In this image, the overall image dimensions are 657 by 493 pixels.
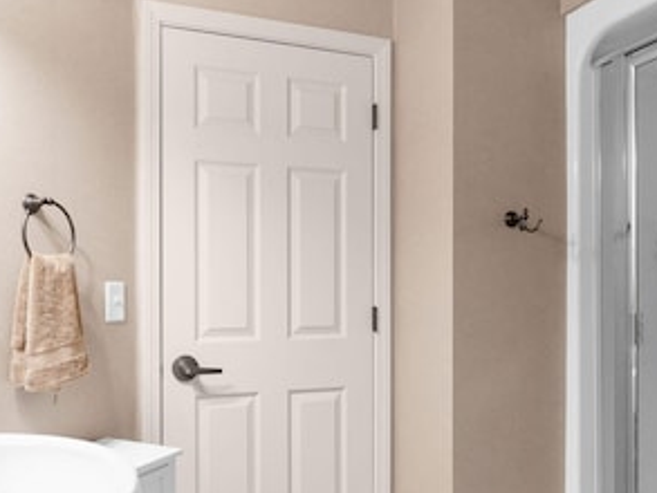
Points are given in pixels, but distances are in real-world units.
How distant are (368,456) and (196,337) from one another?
0.77m

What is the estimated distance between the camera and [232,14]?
1985mm

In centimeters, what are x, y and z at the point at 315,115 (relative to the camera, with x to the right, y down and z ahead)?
(-5, -45, 208)

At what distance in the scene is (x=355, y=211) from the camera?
6.97ft

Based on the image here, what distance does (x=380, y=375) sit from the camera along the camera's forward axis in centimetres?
212

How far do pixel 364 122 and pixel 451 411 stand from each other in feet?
3.43

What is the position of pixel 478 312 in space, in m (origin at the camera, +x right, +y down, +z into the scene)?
(0.47, 0.21, 1.85)

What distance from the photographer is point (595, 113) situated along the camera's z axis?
1.98m

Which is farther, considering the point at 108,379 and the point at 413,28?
the point at 413,28

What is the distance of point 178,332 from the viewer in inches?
73.8

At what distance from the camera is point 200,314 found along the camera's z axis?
6.27 ft

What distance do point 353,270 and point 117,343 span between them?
2.74ft

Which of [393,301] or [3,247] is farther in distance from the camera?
[393,301]

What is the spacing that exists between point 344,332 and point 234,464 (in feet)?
1.92

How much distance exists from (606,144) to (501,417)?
0.95m

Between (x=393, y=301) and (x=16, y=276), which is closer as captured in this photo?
(x=16, y=276)

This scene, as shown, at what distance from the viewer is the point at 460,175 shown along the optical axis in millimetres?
1858

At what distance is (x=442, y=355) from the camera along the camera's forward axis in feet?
6.12

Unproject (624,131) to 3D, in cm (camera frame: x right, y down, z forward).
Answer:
(94, -36, 195)

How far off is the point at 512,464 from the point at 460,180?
92 centimetres

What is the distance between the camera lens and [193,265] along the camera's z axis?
1911 mm
